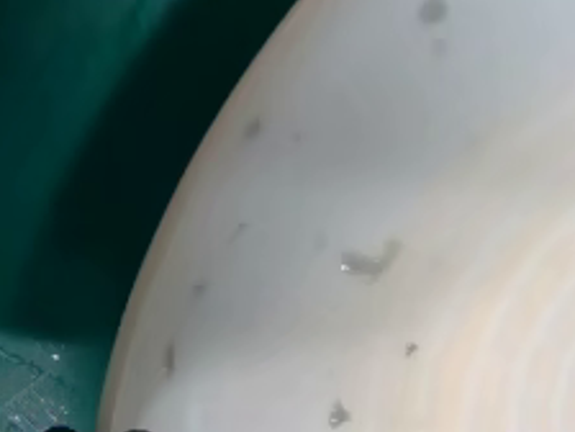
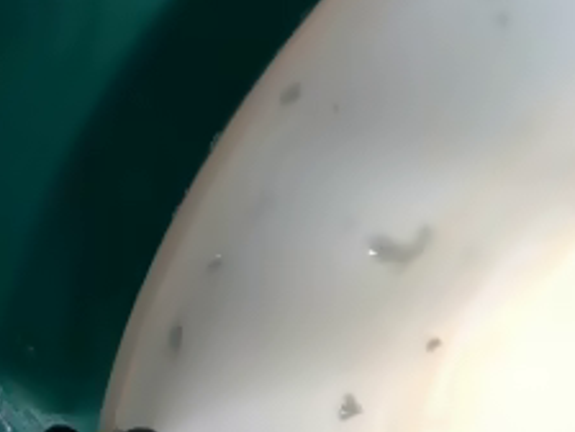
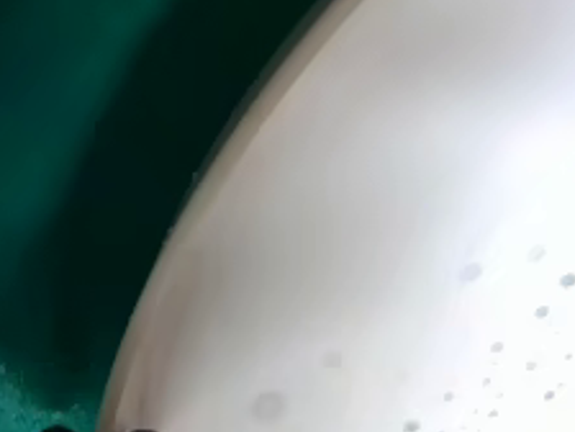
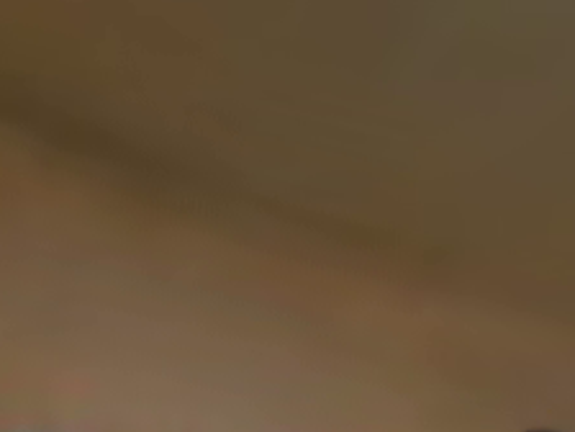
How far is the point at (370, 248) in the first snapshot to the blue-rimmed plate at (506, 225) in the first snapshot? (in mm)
19 millimetres
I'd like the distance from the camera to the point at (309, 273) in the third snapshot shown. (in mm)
104 millimetres
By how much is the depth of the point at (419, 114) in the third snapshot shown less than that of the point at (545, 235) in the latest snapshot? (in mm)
649 millimetres
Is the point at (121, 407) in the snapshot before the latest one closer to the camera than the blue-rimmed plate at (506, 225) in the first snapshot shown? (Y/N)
Y
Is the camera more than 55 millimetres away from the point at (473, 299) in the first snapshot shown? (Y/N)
Y
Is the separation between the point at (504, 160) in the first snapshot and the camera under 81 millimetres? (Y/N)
N
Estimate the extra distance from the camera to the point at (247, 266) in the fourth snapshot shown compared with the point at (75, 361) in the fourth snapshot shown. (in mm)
137 millimetres
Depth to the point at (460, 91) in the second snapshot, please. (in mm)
98 millimetres
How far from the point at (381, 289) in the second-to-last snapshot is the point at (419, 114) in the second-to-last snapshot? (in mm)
23 millimetres
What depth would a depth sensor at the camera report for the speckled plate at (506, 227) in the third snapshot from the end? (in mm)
106 millimetres
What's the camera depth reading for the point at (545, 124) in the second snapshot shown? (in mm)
102 millimetres
